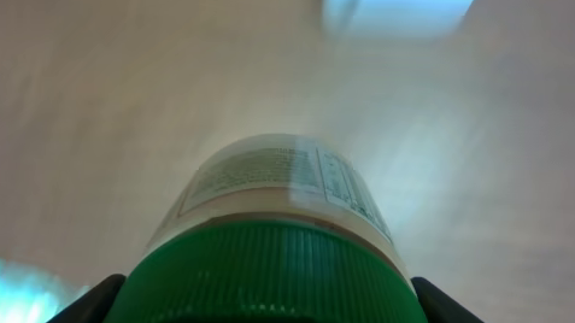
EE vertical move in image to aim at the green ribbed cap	Up
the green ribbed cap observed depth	2.4 inches
